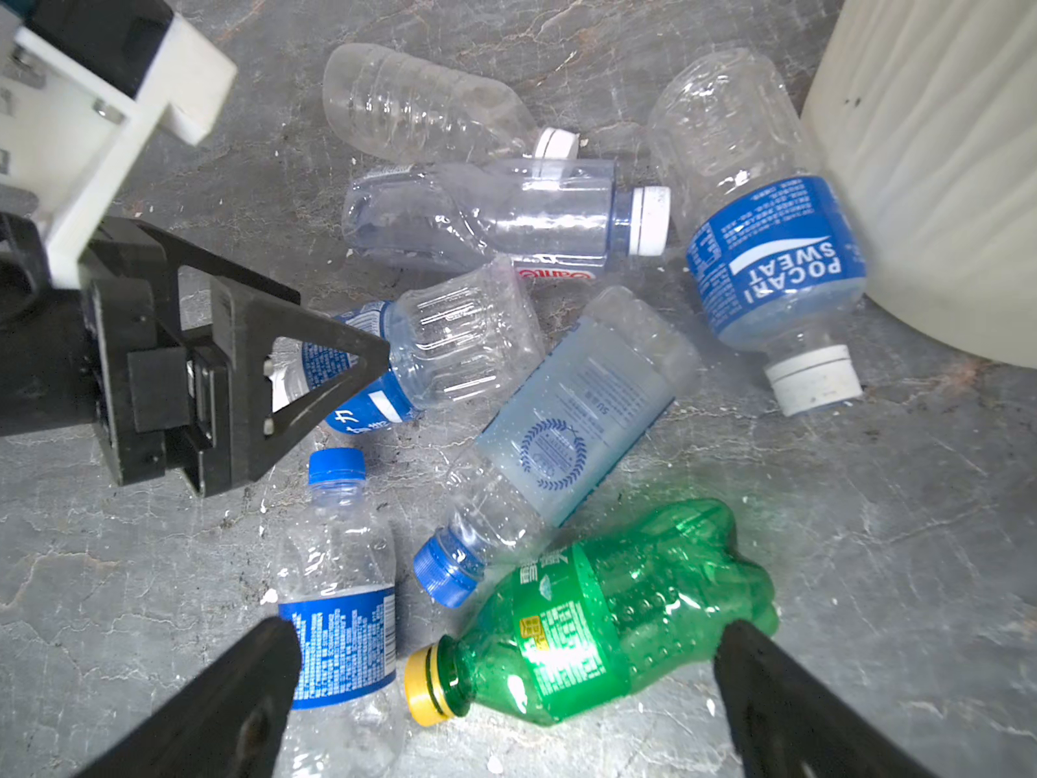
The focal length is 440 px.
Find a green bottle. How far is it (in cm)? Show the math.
Pixel: (600, 620)
Opposite edges: (409, 700), (745, 558)
Span in pixels = sqrt((745 - 409)^2 + (700 - 558)^2) = 365 px
Real span ≈ 15.5 cm
Distance from the camera = focal length * real span / span in pixels = 440 * 15.5 / 365 = 18.7 cm
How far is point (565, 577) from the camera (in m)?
0.183
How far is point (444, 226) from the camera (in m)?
0.249
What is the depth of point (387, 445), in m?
0.274
